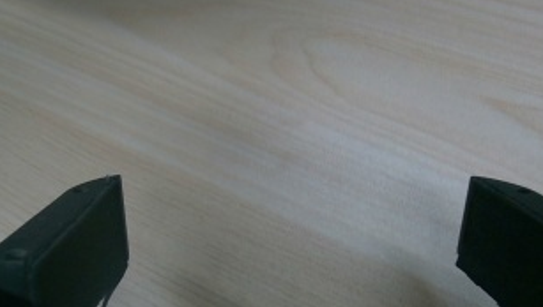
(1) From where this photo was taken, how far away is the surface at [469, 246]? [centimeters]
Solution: 9 cm.
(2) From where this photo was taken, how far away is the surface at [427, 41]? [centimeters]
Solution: 15 cm.
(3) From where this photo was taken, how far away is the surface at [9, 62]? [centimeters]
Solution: 16 cm.
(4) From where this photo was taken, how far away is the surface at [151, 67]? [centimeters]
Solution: 15 cm.
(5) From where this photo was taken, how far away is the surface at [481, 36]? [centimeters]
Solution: 15 cm.
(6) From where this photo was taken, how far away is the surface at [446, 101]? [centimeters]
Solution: 14 cm.
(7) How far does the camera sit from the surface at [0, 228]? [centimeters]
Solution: 12 cm.
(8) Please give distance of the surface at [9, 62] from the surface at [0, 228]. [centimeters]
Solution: 7 cm.
